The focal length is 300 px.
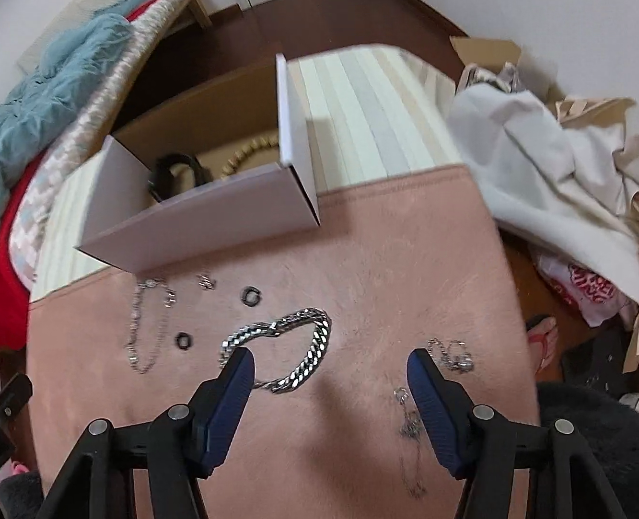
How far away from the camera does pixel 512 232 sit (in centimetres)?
51.8

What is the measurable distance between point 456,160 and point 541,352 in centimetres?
48.9

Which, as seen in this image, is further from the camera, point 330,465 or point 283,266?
point 283,266

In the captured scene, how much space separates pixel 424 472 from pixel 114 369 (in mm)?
263

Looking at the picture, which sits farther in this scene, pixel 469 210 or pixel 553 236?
pixel 553 236

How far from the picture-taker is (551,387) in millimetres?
259

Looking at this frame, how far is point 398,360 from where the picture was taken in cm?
16.4

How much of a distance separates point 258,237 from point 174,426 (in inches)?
6.17

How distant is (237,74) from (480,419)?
0.846 feet

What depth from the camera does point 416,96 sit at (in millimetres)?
238

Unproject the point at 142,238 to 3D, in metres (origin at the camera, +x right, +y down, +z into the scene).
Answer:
(-0.124, -0.016, 0.180)

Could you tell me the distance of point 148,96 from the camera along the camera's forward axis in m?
1.257

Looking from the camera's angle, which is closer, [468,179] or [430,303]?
[430,303]

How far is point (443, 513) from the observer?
120mm

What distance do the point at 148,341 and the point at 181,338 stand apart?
38mm

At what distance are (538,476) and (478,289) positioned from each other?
0.437ft

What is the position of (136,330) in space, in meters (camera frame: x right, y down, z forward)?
(-0.158, 0.058, 0.215)

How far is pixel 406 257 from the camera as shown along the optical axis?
186mm

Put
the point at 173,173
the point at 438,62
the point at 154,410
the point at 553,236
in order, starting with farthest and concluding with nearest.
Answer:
the point at 438,62, the point at 553,236, the point at 173,173, the point at 154,410

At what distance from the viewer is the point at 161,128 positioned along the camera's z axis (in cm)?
22.6

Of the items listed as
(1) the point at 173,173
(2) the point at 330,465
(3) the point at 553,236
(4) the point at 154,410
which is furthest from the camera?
(3) the point at 553,236

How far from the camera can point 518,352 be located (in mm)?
148

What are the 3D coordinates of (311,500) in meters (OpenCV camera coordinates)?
(-0.007, 0.152, 0.141)
